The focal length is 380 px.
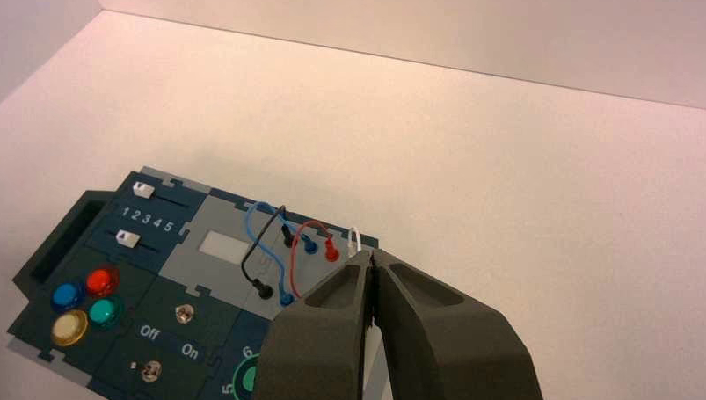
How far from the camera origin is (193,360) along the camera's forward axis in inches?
12.80

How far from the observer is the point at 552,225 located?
44.3 centimetres

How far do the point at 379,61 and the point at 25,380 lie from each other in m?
0.626

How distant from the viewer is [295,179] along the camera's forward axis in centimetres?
50.7

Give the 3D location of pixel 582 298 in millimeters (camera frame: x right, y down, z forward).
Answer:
(243, 105, 397)

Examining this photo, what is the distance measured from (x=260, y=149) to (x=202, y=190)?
0.469 ft

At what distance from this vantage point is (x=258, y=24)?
662 millimetres

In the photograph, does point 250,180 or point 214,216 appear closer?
point 214,216

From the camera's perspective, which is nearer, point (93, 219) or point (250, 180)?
point (93, 219)

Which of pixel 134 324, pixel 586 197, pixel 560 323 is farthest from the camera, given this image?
pixel 586 197

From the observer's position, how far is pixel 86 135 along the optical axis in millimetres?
584

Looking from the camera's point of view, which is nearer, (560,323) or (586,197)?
(560,323)

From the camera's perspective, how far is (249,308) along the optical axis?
345mm

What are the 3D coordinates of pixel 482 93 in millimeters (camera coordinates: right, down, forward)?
(193, -159, 560)

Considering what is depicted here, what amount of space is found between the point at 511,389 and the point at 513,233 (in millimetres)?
404

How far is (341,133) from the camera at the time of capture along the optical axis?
0.542m

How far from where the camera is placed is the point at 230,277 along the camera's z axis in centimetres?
36.2

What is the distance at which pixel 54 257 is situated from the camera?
38.8 cm

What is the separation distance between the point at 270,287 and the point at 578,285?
0.325 meters

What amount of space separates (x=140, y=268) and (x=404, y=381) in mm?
355

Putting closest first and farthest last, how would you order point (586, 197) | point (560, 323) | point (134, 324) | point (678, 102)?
point (134, 324)
point (560, 323)
point (586, 197)
point (678, 102)

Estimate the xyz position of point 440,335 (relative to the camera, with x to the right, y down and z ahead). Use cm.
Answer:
(1.8, 2.7, 7.5)

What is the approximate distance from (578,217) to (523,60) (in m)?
0.243
